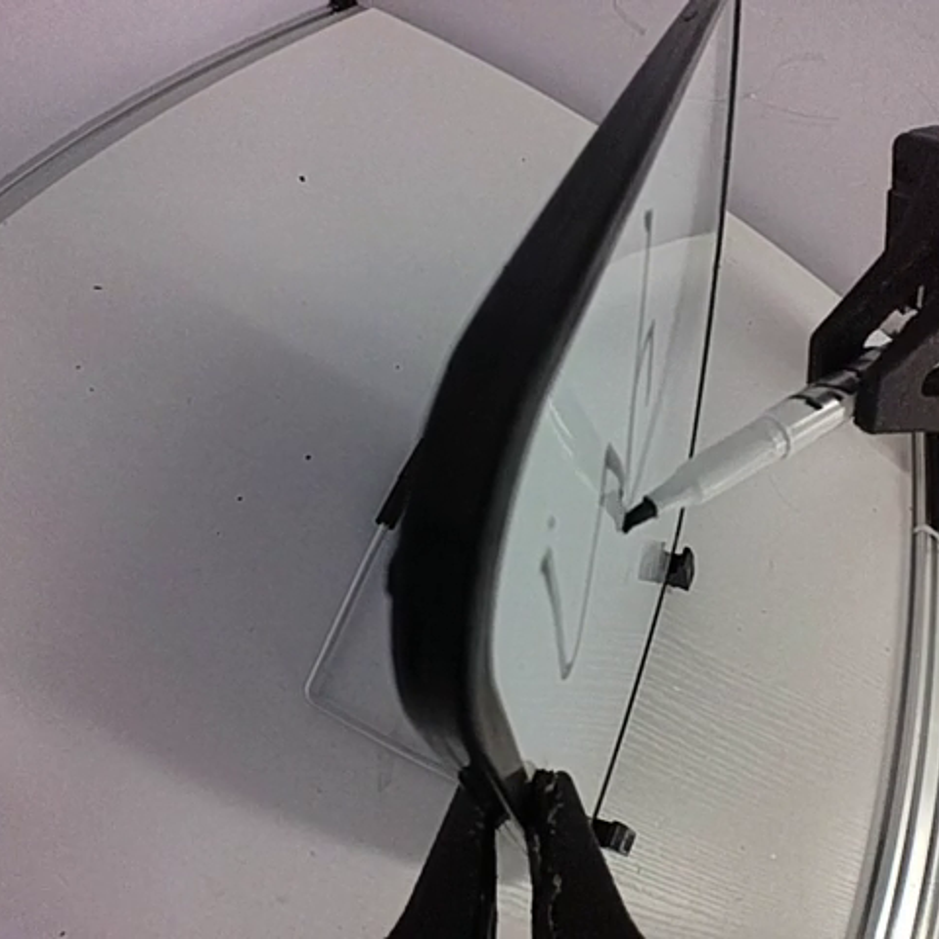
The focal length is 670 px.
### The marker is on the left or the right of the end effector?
Right

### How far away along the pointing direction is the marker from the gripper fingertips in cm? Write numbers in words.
Four centimetres

